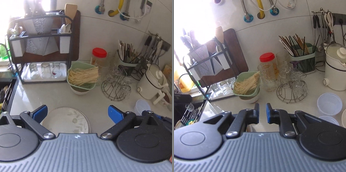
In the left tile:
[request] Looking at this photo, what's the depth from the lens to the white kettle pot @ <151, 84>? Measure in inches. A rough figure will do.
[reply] 21 inches
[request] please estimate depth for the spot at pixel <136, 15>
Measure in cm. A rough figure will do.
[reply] 45 centimeters
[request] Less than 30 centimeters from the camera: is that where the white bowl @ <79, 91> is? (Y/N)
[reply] N
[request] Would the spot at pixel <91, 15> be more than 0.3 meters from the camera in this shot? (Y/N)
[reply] Y
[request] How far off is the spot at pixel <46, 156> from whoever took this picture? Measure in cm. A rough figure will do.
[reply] 4 centimeters
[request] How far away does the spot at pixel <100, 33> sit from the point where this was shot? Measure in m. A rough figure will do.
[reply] 0.53 meters
